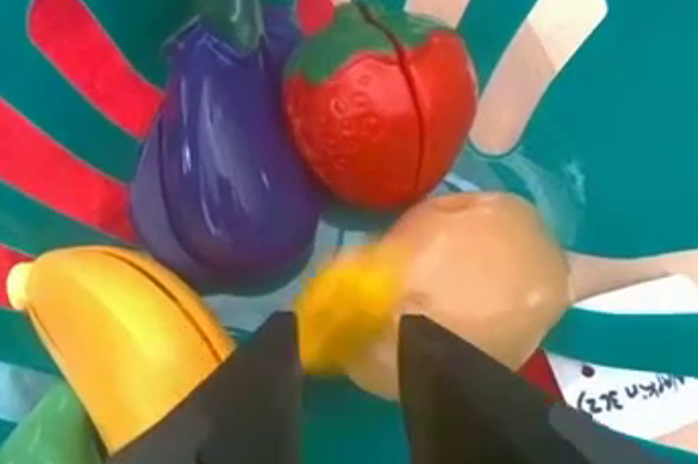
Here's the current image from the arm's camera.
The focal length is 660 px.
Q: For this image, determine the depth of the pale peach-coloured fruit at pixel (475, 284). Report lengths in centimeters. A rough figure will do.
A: 14 centimeters
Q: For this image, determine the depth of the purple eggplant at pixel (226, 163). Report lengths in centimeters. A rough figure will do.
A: 15 centimeters
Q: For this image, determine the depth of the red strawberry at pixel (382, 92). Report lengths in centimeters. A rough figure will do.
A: 14 centimeters
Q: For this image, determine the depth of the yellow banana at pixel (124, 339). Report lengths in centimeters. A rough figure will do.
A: 14 centimeters
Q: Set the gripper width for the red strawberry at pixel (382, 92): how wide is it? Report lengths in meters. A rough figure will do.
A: 0.04 meters
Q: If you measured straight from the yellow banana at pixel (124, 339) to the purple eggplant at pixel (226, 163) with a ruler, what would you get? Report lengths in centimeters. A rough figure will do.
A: 5 centimeters
